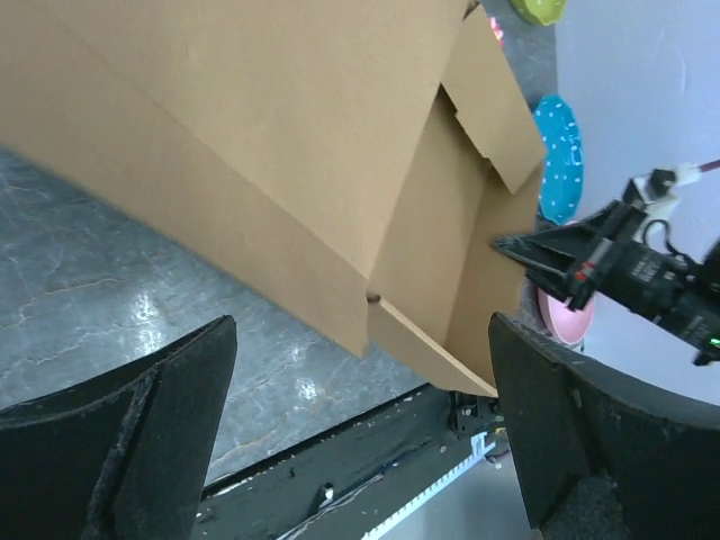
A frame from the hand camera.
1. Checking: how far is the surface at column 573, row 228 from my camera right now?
0.414 m
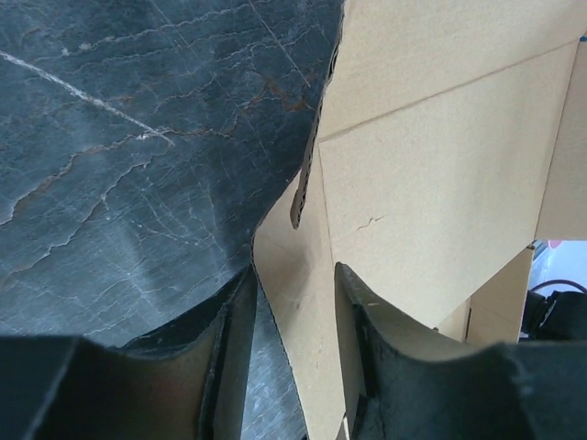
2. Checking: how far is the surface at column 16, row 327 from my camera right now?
0.151 m
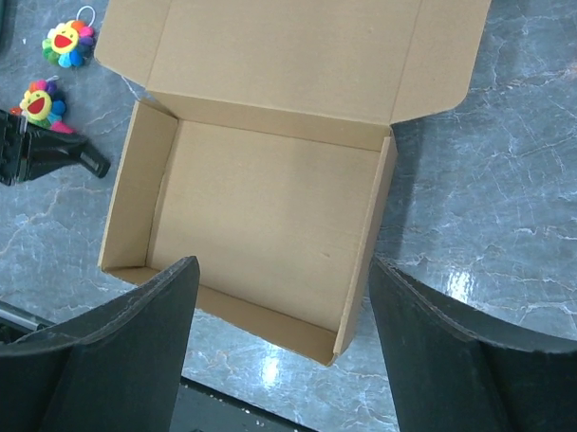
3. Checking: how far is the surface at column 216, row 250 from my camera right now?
0.405 m
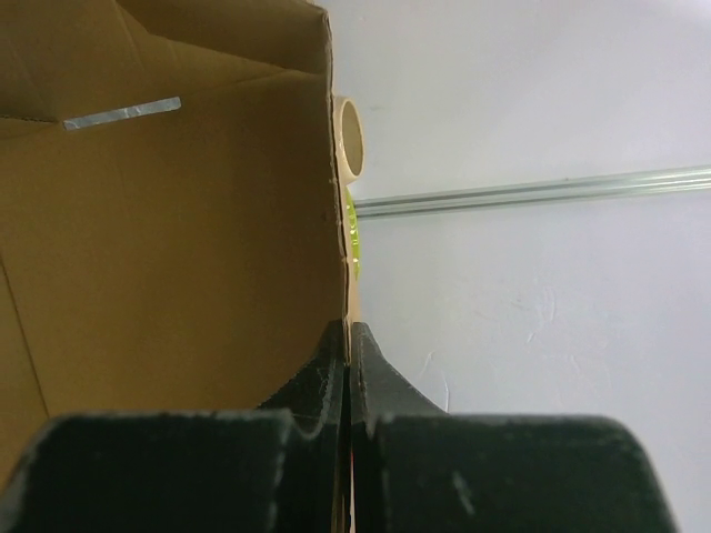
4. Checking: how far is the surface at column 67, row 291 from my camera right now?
0.201 m
